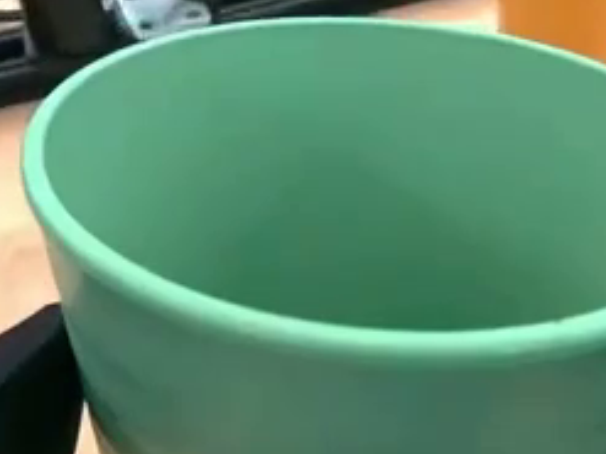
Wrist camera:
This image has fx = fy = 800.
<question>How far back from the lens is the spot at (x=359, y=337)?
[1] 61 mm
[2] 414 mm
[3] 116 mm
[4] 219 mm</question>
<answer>1</answer>
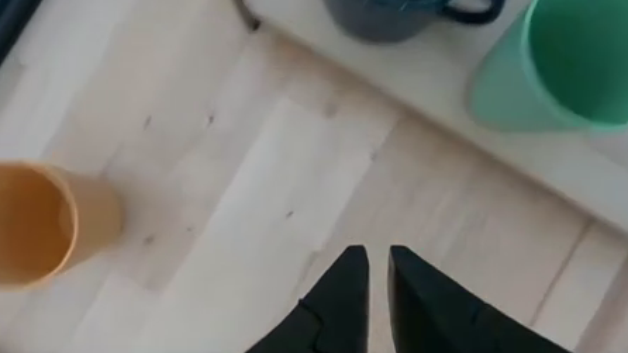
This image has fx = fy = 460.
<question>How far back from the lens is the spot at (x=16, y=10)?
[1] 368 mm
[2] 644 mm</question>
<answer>1</answer>
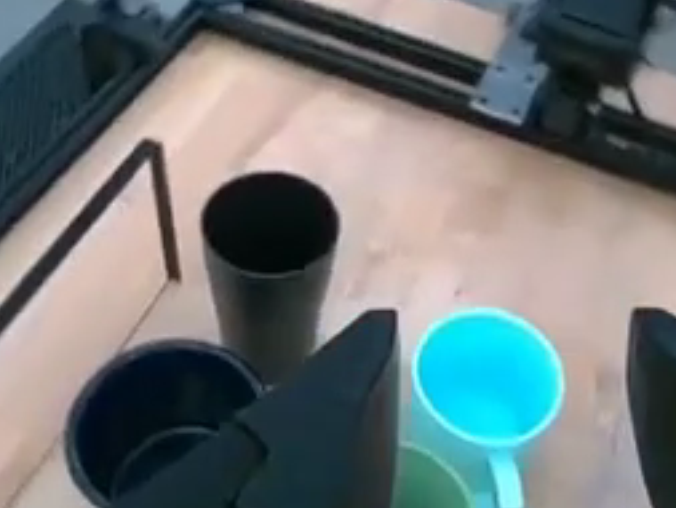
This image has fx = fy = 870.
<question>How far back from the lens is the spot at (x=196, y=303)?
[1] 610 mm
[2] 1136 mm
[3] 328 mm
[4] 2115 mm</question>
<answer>1</answer>
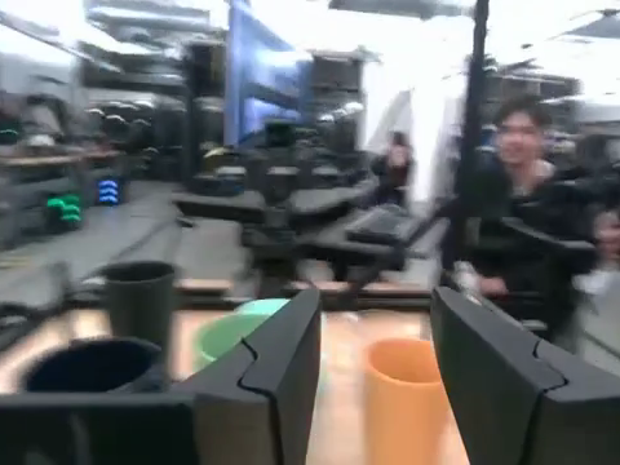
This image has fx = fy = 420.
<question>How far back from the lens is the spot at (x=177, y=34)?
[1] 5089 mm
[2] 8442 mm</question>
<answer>1</answer>
